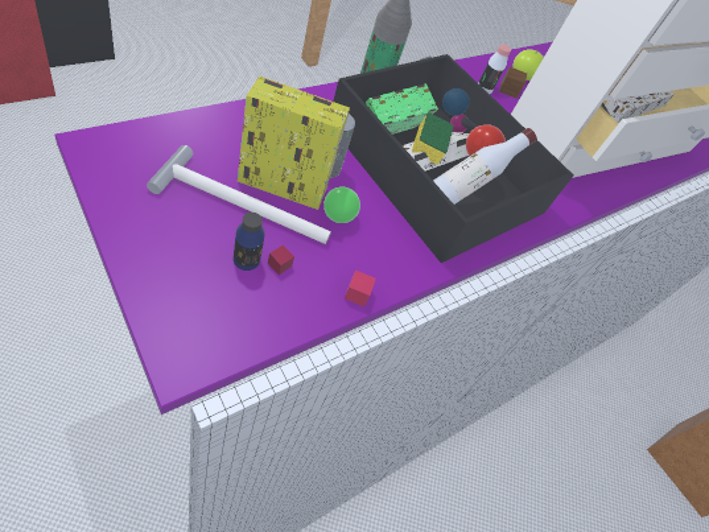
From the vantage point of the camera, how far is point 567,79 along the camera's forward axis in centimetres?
108.0

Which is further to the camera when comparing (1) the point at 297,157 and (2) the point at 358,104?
(2) the point at 358,104

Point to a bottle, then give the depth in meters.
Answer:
(494, 69), 1.308 meters

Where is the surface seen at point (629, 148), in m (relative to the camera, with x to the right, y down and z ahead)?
(0.559, -0.241, 1.108)

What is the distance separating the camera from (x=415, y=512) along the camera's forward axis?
1.686 meters

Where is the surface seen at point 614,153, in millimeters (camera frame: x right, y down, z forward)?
(525, -228, 1099)

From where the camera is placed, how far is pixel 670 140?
1163 mm

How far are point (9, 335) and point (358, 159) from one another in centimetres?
126.7

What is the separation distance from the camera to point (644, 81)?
1.013 meters

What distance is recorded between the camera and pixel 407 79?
1190 millimetres

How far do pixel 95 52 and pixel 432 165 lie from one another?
78.91 inches

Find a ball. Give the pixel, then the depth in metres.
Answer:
[456,102], 1.116 metres

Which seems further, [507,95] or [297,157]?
[507,95]

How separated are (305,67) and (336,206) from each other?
202.0cm

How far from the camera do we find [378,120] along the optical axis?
102.5 centimetres

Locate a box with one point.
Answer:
(289, 141)

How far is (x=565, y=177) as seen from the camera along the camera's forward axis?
1.058 meters

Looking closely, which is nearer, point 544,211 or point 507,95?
point 544,211

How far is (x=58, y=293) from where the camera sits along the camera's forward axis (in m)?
1.793

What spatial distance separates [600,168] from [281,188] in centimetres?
74.7

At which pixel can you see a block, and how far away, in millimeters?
(280, 260), 907 millimeters
